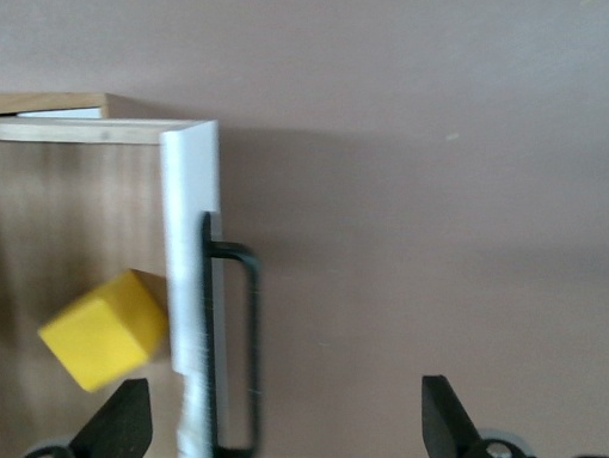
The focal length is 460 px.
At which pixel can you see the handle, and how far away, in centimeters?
(254, 346), 31.3 centimeters

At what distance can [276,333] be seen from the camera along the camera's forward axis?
0.47 metres

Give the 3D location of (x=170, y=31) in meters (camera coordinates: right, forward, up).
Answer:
(-0.116, 0.397, 0.171)

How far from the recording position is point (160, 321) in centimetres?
31.5

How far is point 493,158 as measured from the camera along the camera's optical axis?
0.41 metres

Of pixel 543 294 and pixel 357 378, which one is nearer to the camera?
pixel 543 294

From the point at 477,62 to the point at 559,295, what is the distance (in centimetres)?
23.5

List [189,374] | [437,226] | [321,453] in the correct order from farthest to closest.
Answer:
[321,453], [437,226], [189,374]

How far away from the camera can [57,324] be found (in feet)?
0.94

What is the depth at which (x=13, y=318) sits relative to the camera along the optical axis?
334mm

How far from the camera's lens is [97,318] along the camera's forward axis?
0.28 metres

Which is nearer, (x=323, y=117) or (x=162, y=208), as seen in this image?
(x=162, y=208)

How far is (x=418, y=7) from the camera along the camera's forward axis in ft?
1.23

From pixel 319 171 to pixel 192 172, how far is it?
0.592ft

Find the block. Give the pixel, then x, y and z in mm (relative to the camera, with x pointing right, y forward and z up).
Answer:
(102, 330), at (-123, 286, -62)

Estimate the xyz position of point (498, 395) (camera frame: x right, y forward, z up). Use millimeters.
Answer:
(201, 475, -172)

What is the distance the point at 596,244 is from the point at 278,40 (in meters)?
0.34

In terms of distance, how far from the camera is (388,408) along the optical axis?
19.30 inches

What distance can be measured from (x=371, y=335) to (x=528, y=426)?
0.20 metres
